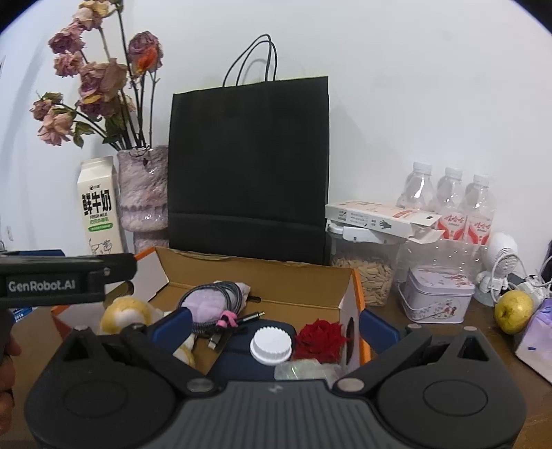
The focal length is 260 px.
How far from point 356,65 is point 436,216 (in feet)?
0.930

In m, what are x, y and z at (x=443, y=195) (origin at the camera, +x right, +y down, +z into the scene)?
(0.282, -0.091, 0.364)

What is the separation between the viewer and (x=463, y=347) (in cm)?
6.8

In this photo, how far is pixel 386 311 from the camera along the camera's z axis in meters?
0.354

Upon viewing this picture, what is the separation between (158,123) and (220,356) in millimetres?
473

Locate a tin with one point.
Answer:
(436, 295)

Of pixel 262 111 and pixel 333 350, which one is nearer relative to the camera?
pixel 333 350

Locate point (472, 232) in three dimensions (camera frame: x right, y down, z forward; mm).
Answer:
(329, -28, 339)

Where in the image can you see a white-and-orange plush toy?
[126, 311]

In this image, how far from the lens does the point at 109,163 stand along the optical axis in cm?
37.9

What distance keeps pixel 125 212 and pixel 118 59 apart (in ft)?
1.391

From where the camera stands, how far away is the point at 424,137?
0.355 meters

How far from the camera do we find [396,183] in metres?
0.397

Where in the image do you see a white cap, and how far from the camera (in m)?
[271,344], 0.231 m

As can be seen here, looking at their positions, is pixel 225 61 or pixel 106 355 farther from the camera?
pixel 225 61

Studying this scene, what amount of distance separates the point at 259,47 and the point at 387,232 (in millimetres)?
390

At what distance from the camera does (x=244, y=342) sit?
0.834 ft

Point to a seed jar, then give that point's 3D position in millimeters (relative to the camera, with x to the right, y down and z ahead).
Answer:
(366, 263), at (128, 20, 355)

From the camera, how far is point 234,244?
375 mm

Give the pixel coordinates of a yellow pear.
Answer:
(512, 311)

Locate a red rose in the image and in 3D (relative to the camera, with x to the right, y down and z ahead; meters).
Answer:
(319,337), at (0.046, 0.096, 0.265)

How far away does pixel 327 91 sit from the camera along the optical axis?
26.5 centimetres

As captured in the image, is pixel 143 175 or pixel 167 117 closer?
pixel 143 175
